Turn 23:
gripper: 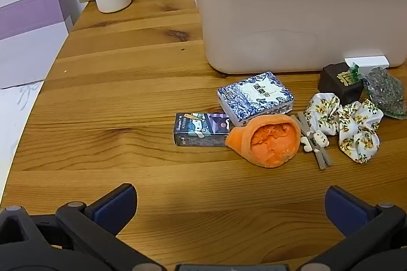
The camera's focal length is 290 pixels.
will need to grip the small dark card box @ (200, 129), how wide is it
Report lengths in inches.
1.2 inches
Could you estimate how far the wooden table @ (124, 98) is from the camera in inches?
12.0 inches
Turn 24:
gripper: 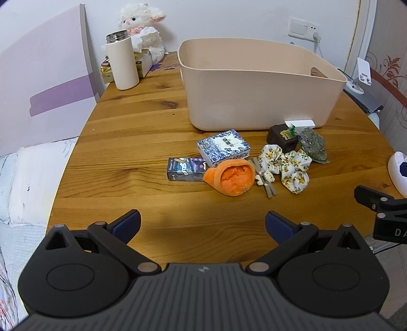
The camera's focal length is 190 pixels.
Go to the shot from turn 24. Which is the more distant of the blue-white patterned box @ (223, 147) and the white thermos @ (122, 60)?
The white thermos
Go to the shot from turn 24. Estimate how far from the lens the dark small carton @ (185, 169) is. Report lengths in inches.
9.2 inches
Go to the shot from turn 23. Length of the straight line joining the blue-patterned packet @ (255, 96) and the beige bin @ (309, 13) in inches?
3.7 inches
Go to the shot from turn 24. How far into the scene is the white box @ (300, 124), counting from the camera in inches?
11.1 inches
